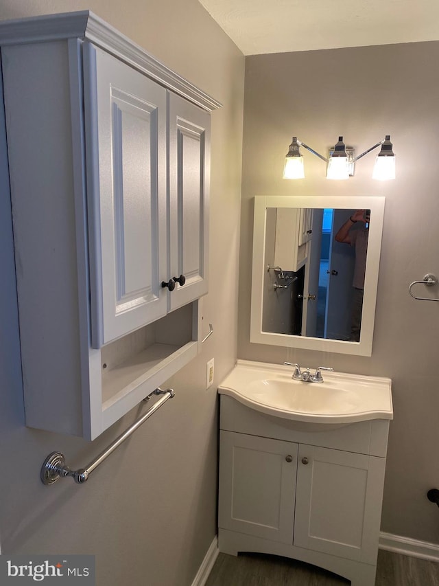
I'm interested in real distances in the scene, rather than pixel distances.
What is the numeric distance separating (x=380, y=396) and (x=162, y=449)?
3.41ft

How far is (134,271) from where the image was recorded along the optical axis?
99 centimetres

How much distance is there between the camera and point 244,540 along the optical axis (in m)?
2.25

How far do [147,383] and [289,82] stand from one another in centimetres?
166

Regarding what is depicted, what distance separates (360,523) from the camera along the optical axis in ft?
6.71

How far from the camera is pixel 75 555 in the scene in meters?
1.16

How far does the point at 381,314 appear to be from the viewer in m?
2.20

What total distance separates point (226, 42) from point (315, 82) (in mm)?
470

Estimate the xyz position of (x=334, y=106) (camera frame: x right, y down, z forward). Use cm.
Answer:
(53, -85, 212)

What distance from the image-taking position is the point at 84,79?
812mm

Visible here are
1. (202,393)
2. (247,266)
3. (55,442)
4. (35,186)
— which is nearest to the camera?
(35,186)

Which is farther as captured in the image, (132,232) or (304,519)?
(304,519)

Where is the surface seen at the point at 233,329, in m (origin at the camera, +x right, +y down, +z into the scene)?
(0.07, 0.19, 2.38)

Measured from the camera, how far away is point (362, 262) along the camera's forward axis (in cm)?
217

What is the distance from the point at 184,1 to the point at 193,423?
155cm

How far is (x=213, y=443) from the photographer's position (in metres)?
2.20

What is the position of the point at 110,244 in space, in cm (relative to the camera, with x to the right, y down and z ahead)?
(-21, -9, 90)

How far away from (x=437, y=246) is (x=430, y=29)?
88 centimetres

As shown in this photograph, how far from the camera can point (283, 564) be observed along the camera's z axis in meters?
2.24

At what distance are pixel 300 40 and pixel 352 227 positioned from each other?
0.84 metres

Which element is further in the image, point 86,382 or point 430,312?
point 430,312

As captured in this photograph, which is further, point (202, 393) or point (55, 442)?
point (202, 393)

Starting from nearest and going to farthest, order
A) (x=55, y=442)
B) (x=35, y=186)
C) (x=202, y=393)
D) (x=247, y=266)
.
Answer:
(x=35, y=186) < (x=55, y=442) < (x=202, y=393) < (x=247, y=266)
